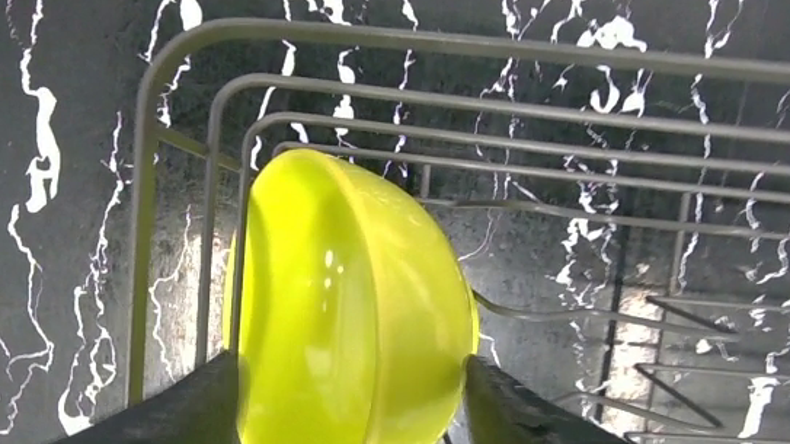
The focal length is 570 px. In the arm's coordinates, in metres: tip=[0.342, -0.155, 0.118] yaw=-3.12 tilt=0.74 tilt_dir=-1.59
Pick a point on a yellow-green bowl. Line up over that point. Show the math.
Yellow-green bowl: at (339, 288)
Going straight down, the gripper lands at: (355, 365)
Offset right in the image ≈ -0.004 m
Offset up in the image ≈ 0.012 m
Image right, in the arm's axes = (cos(yaw), sin(yaw)) = (cos(-3.12), sin(-3.12)) = (-1.000, -0.022)
Image up, in the arm's axes = (-sin(yaw), cos(yaw)) = (0.022, -1.000)
Move = offset right · image right + offset up · image up = -0.004 · (-1.000, -0.022) + 0.012 · (0.022, -1.000) = (0.004, -0.012) m
Target = tip + move = (0.342, -0.155) + (0.004, -0.012) = (0.346, -0.167) m
Length of the move = √(0.004² + (-0.012)²) = 0.013 m
Lined up to begin with (within 0.02 m)? 0.013 < 0.02, so yes
